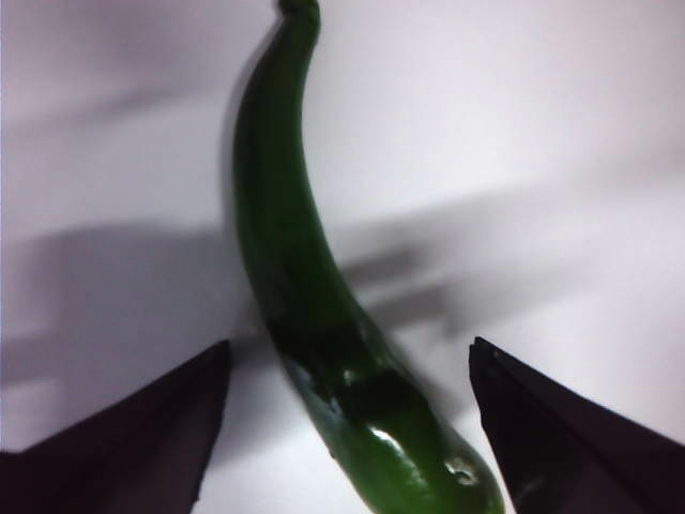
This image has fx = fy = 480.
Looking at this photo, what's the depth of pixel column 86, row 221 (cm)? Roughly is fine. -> About 14 cm
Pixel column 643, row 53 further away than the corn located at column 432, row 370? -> Not found
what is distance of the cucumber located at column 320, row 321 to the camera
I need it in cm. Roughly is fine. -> About 12 cm
